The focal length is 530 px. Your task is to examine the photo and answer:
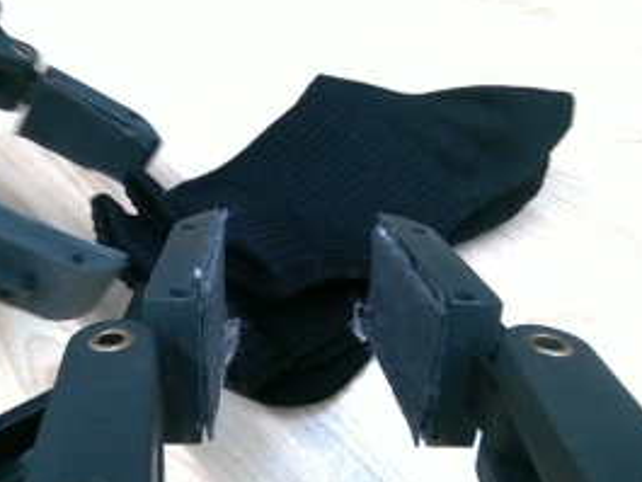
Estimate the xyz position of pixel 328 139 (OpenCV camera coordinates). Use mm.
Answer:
(2, -38, 196)

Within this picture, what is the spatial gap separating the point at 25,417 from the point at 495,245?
16.4cm

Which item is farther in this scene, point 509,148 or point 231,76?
point 231,76

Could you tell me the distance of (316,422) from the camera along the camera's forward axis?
5.93 inches

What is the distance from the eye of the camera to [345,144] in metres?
0.195

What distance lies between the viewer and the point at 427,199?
186 millimetres

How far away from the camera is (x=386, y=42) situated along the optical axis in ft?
0.883

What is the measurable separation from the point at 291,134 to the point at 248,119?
1.65 inches

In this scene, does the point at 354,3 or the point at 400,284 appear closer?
the point at 400,284

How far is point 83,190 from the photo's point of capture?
20.3 centimetres

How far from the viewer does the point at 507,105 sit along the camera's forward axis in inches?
7.93

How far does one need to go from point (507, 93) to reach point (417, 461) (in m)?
0.134

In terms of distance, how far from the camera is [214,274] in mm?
86

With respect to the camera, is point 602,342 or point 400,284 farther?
point 602,342

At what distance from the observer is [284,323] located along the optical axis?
5.60 inches

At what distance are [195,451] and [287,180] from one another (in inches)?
3.79

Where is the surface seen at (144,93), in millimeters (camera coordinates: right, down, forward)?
(-84, -70, 242)

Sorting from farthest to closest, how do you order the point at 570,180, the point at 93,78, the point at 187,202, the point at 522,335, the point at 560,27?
1. the point at 560,27
2. the point at 93,78
3. the point at 570,180
4. the point at 187,202
5. the point at 522,335

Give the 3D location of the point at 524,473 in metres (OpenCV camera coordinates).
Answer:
(0.025, 0.030, 0.070)

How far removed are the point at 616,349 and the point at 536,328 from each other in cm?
11.2

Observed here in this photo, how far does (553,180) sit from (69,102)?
175 mm

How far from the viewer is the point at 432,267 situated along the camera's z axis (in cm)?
8.4

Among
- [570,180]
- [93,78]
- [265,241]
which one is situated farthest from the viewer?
[93,78]
